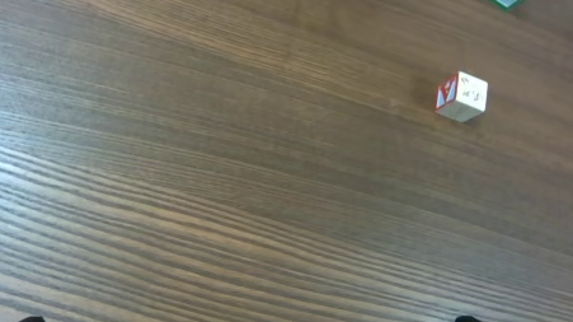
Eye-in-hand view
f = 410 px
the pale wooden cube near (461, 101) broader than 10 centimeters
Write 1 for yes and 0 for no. 0
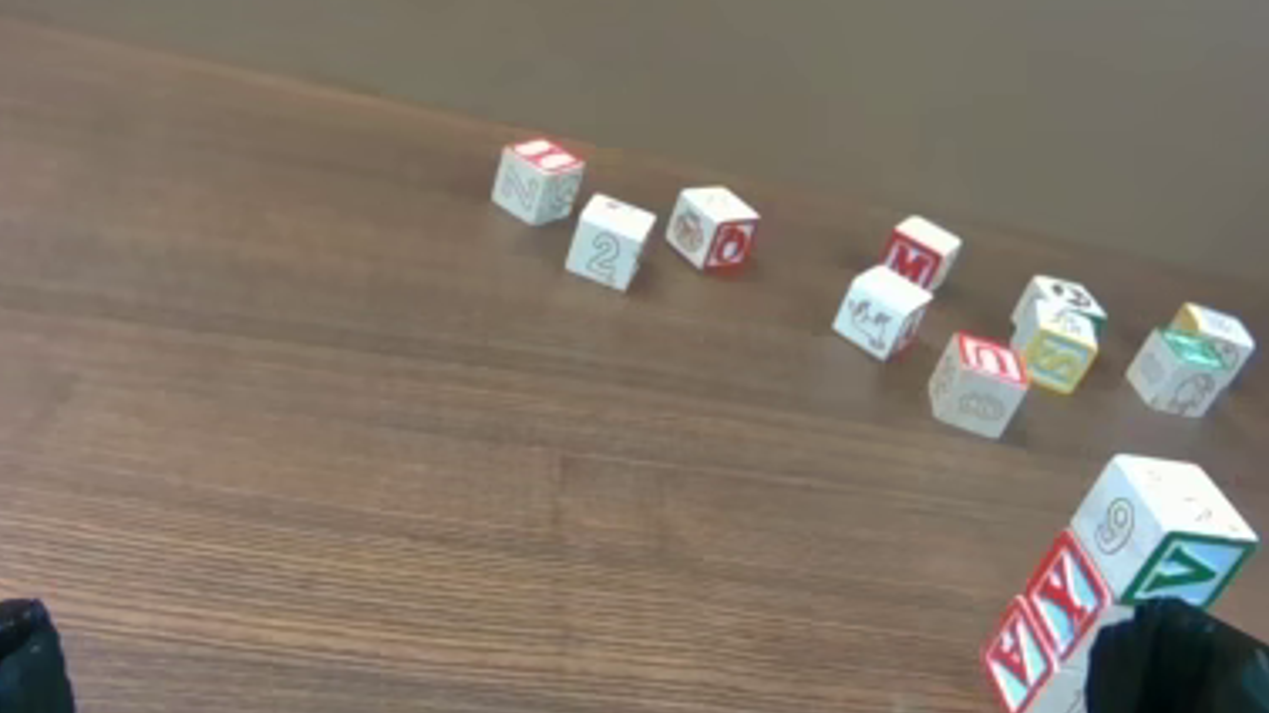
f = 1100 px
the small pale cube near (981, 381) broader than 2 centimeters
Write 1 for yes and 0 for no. 1
